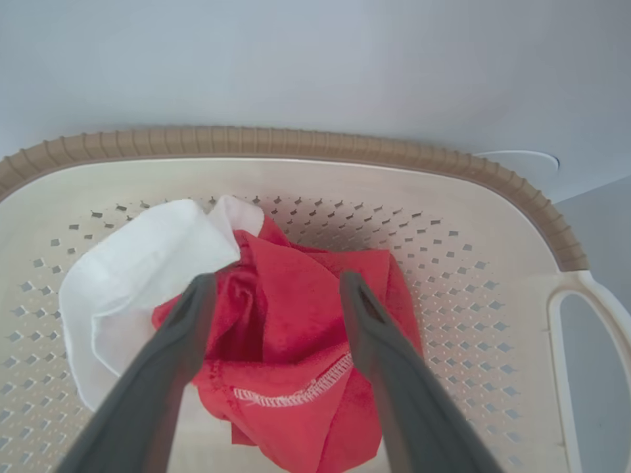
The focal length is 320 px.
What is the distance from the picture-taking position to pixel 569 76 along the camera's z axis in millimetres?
189

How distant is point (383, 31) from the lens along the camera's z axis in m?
0.146

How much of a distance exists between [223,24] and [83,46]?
0.062m

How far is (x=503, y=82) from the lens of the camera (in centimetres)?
19.0

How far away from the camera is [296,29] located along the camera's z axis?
13.8cm

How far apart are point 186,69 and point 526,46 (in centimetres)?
16.3

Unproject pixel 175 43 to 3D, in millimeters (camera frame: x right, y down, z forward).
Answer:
(-61, -85, 136)

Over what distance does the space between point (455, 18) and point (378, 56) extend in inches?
1.34

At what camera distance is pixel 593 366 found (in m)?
0.386

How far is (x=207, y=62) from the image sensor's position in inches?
5.83

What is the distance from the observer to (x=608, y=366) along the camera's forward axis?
393mm

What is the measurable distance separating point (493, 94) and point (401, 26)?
0.088 m

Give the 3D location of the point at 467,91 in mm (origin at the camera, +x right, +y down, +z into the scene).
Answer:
(87, -83, 197)

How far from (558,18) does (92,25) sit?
0.197m

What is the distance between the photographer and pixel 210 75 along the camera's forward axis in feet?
0.513

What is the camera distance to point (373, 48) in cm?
15.5

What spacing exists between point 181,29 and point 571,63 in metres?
0.194

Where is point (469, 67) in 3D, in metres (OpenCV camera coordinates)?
(0.079, -0.087, 0.175)
